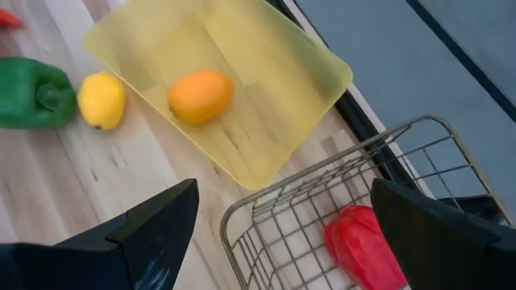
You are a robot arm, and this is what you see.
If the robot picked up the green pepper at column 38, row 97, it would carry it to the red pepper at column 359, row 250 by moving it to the right in the frame.
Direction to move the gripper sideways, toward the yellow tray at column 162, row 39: left.
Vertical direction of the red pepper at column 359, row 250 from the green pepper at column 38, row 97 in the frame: down
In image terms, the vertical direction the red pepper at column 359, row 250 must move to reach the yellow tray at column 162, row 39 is up.
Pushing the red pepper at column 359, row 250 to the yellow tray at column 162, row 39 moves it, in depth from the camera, farther
